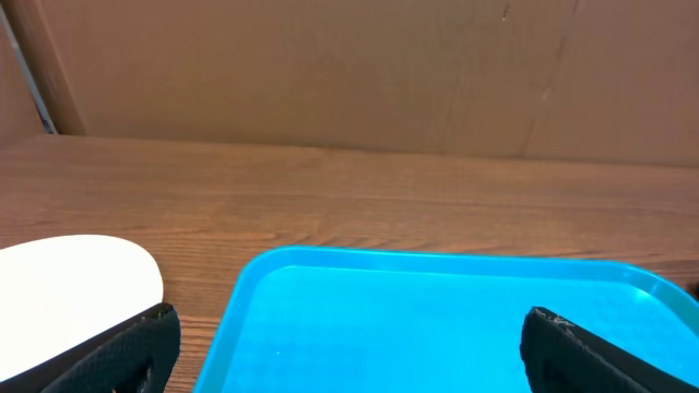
distance, fingertips to the tray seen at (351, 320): 8.4 in
